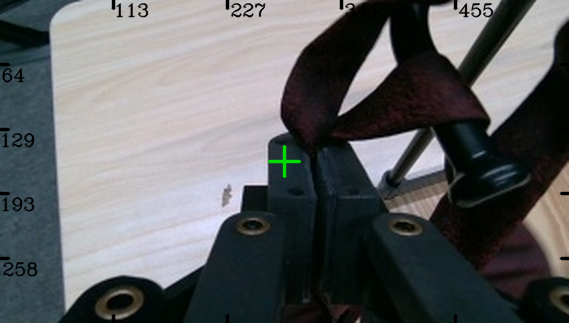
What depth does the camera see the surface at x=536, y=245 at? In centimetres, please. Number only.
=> 24.0
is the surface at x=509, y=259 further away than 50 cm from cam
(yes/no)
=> no
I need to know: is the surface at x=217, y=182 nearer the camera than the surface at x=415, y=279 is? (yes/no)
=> no
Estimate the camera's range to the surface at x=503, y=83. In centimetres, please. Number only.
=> 30.5
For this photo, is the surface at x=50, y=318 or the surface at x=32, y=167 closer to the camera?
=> surface at x=50, y=318
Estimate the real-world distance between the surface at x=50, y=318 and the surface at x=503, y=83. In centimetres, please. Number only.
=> 94.1
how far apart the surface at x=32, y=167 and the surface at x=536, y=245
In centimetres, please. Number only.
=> 110.5
